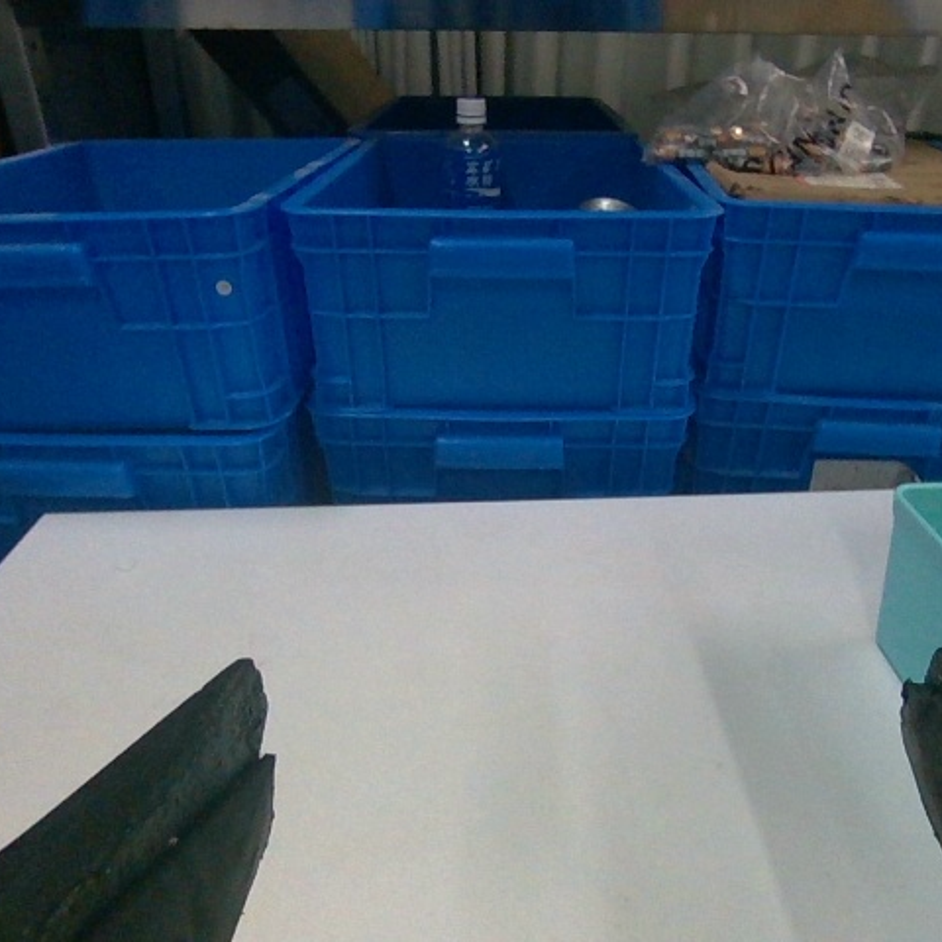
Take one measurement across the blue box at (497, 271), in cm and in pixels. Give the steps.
True span: about 28.8 cm
Endpoints: (305, 271), (699, 271)
Span in pixels = 699 - 305 = 394 px
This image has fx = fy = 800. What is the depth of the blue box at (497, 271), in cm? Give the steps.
Distance from the camera = focal length * true span / span in pixels = 800 * 28.8 / 394 = 58.5 cm
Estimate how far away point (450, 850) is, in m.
0.36
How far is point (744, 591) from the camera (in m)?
0.52
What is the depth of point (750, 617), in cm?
49.8
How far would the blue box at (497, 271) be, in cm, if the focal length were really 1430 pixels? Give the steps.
Distance from the camera = focal length * true span / span in pixels = 1430 * 28.8 / 394 = 104.5 cm
